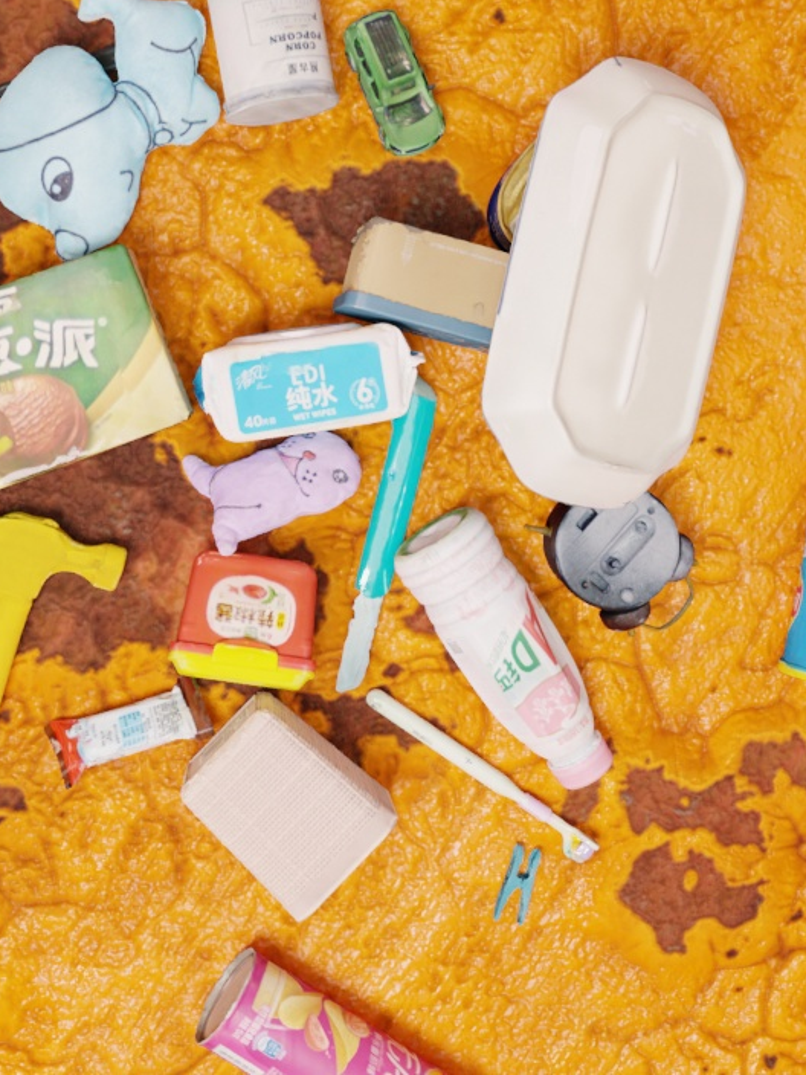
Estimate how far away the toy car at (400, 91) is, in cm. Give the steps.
Edge pixels: (366, 15), (422, 151)
Real span parallel to the image plane ≈ 9.3 cm
Span in the image = √((422 - 366)² + (151 - 15)²) = 147 px
Focal length ≈ 1400 px
Distance = focal length × real span / span in the image = 1400 × 9.3 / 147 = 88.6 cm
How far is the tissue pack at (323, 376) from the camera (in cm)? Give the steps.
Edge pixels: (196, 392), (424, 358)
Real span parallel to the image plane ≈ 14.2 cm
Span in the image = √((424 - 196)² + (392 - 358)²) = 231 px
Distance = focal length × real span / span in the image = 1400 × 14.2 / 231 = 86.1 cm
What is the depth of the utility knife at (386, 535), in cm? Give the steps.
Edge pixels: (423, 381), (348, 691)
Real span parallel to the image plane ≈ 20.9 cm
Span in the image = √((423 - 348)² + (691 - 381)²) = 319 px
Distance = focal length × real span / span in the image = 1400 × 20.9 / 319 = 91.7 cm
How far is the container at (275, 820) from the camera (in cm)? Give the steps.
Edge pixels: (216, 733), (356, 868)
Real span parallel to the image plane ≈ 12.4 cm
Span in the image = √((356 - 216)² + (868 - 733)²) = 194 px
Distance = focal length × real span / span in the image = 1400 × 12.4 / 194 = 89.5 cm
